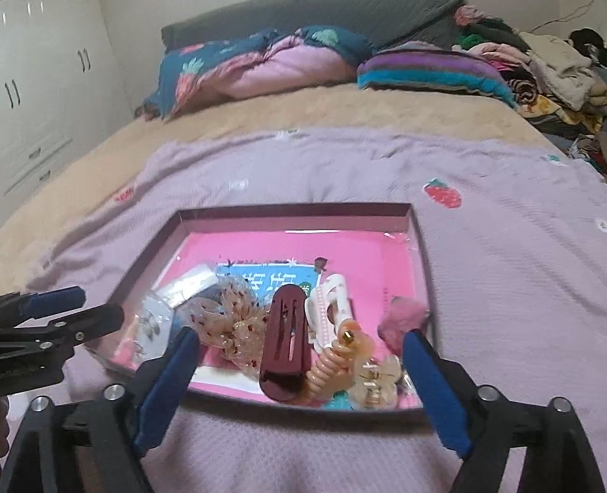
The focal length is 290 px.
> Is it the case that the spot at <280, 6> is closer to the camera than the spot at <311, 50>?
No.
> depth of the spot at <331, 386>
18.6 cm.
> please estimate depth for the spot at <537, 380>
16.0 cm.
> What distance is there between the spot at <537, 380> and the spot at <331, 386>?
17.1 cm.
